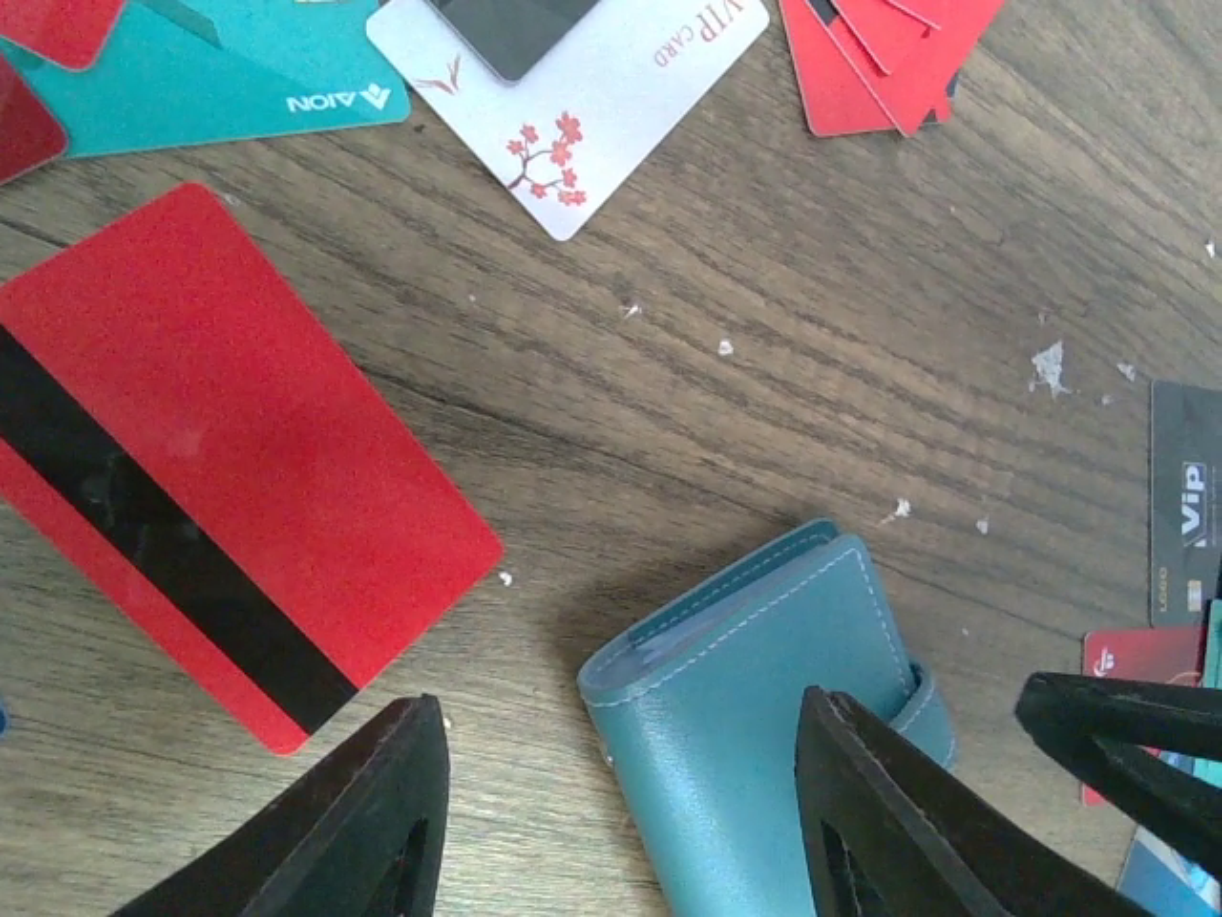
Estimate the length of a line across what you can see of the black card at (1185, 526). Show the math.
Real size ≈ 8.4 cm
Edge pixels: (1185, 386), (1185, 623)
Apparent size = 623 - 386 = 237 px
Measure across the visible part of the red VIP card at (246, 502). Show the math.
Real size ≈ 8.5 cm
Edge pixels: (41, 267), (386, 663)
Apparent size = sqrt((386 - 41)^2 + (663 - 267)^2) = 525 px
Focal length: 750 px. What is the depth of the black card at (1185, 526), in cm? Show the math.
Distance = focal length * real size / apparent size = 750 * 8.4 / 237 = 26.6 cm
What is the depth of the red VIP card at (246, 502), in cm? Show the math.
Distance = focal length * real size / apparent size = 750 * 8.5 / 525 = 12.1 cm
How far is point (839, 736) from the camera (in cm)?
7.8
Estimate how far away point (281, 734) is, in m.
0.128
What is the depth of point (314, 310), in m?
0.133
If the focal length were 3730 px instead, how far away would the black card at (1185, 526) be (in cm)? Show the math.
Distance = focal length * real size / apparent size = 3730 * 8.4 / 237 = 132.2 cm
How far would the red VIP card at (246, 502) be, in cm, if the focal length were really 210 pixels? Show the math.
Distance = focal length * real size / apparent size = 210 * 8.5 / 525 = 3.4 cm
